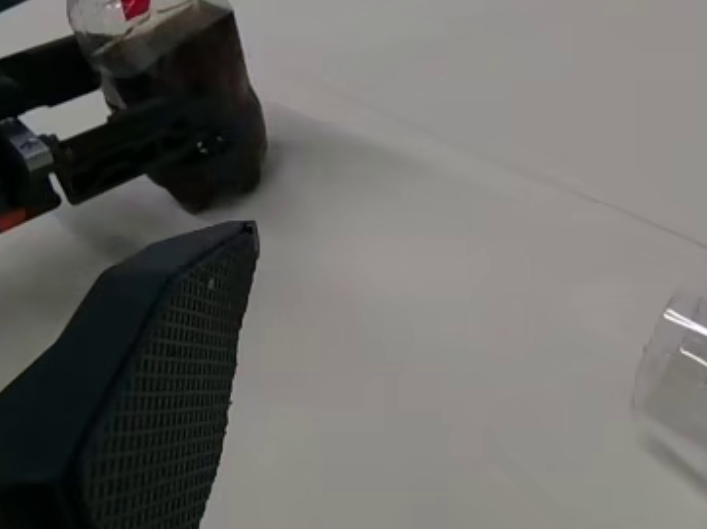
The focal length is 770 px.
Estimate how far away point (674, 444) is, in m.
0.239
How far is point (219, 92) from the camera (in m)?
0.338
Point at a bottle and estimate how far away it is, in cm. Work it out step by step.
Position in the image: (149, 10)
Opposite edges: (93, 63), (227, 0)
Size in the image = sqrt((227 - 93)**2 + (63 - 0)**2) = 148 px
Actual size ~ 6.2 cm
Depth = focal length * actual size / size in the image = 770 * 6.2 / 148 = 32.3 cm
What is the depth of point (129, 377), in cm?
6.5
